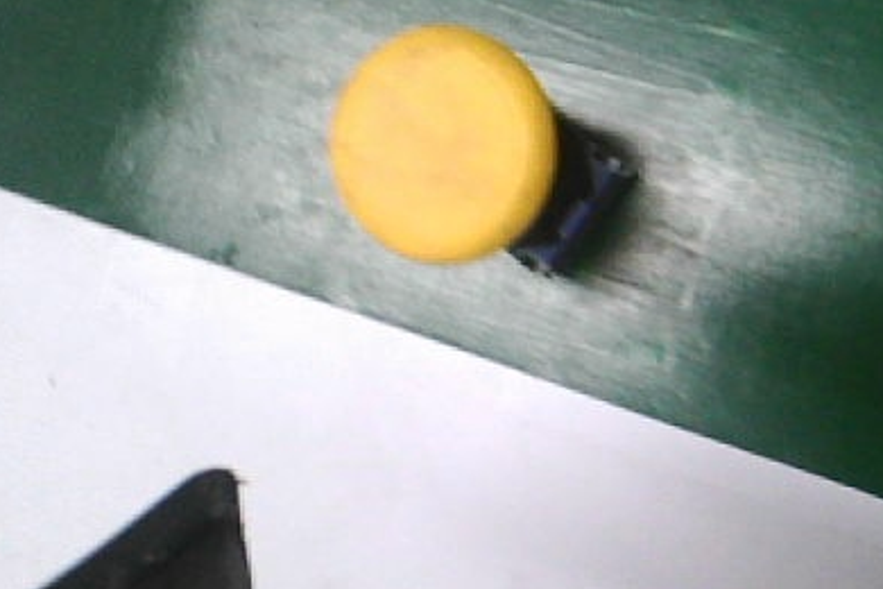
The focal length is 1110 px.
Please work out how wide the yellow-capped button at x=444, y=132 is. I need it in centimeters. Return JSON.
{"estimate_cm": 3.9}
